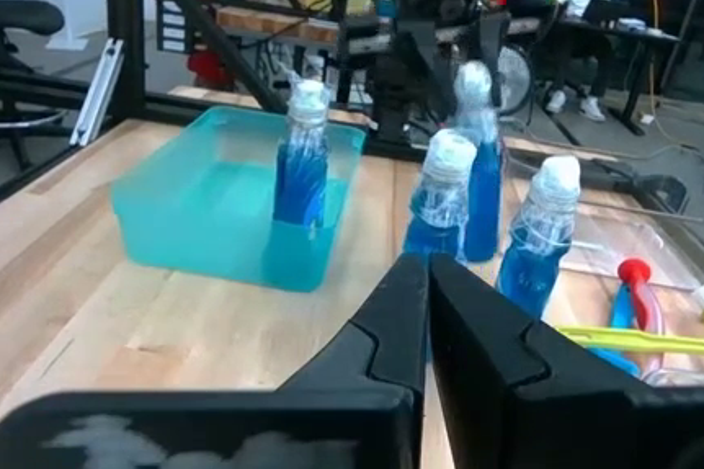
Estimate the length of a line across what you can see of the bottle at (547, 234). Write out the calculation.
Actual size ≈ 3.8 cm
Edge pixels: (513, 220), (570, 244)
Size in the image = √((570 − 513)² + (244 − 220)²) = 62 px
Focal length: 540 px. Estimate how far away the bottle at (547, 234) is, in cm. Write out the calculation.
Distance = focal length × actual size ÷ size in the image = 540 × 3.8 ÷ 62 = 33.1 cm
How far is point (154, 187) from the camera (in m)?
0.49
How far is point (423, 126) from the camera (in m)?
0.76
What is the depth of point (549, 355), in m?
0.07
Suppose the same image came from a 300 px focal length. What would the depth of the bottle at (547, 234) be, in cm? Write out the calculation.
Distance = focal length × actual size ÷ size in the image = 300 × 3.8 ÷ 62 = 18.4 cm
